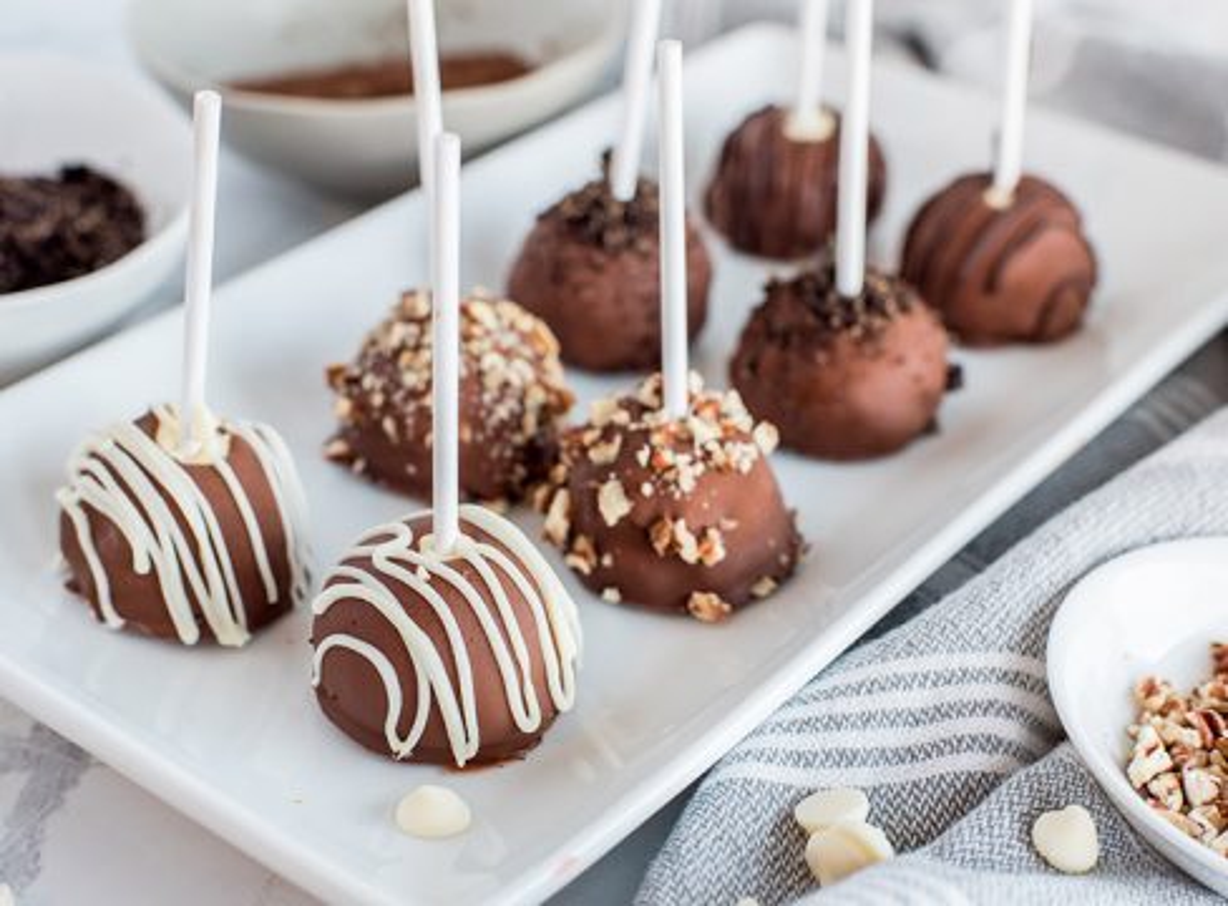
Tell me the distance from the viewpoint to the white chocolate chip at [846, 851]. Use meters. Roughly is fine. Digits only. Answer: 0.44
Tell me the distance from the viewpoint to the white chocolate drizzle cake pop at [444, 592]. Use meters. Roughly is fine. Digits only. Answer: 0.47
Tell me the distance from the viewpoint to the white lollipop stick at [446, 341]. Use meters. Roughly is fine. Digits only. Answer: 0.46
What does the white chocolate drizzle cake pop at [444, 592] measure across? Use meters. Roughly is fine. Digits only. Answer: 0.04
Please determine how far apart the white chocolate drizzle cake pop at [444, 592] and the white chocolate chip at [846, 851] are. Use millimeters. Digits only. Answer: 74
